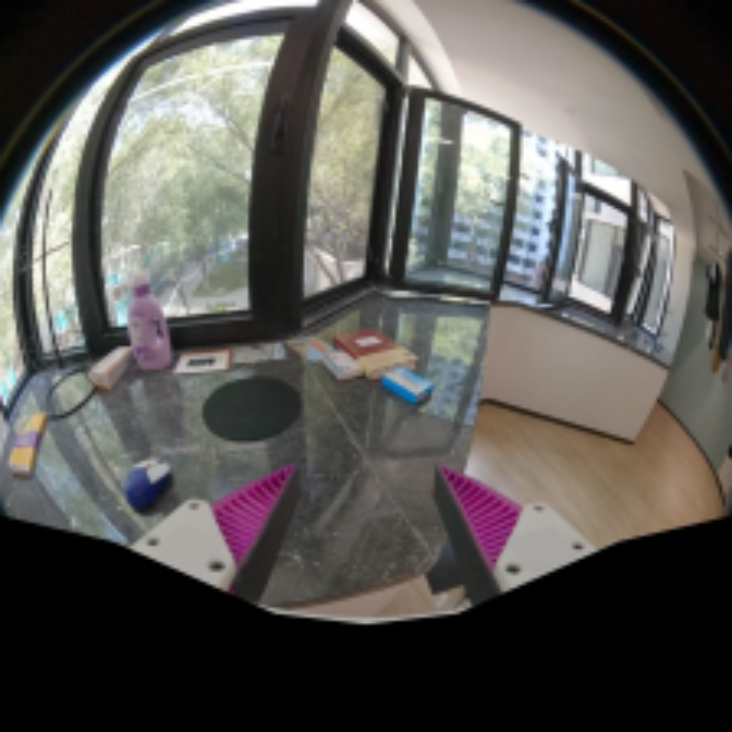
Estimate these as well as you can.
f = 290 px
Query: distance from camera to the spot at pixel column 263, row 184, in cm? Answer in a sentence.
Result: From where the picture was taken, the spot at pixel column 263, row 184 is about 58.3 centimeters away.
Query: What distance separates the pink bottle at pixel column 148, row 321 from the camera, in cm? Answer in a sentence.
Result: The pink bottle at pixel column 148, row 321 is at a depth of 56.9 centimeters.
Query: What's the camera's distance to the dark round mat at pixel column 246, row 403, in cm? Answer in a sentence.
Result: Seen from the camera, the dark round mat at pixel column 246, row 403 lies at a depth of 57.5 centimeters.
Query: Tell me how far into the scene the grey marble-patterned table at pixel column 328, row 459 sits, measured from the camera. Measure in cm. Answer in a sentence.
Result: Looking through the camera, the grey marble-patterned table at pixel column 328, row 459 is about 47.2 centimeters away.
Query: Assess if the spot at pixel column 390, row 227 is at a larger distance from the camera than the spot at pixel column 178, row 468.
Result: Yes.
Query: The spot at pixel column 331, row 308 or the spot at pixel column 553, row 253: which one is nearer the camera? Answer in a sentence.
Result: Comparing how far the spot at pixel column 331, row 308 and the spot at pixel column 553, row 253 are from the camera, the nearer is the spot at pixel column 331, row 308.
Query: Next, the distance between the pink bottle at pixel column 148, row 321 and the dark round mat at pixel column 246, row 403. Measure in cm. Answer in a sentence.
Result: Between the pink bottle at pixel column 148, row 321 and the dark round mat at pixel column 246, row 403, the distance is 36.0 centimeters.
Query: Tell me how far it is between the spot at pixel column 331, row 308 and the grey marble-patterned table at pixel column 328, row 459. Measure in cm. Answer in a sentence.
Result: From the spot at pixel column 331, row 308 to the grey marble-patterned table at pixel column 328, row 459 it is 71.5 centimeters.
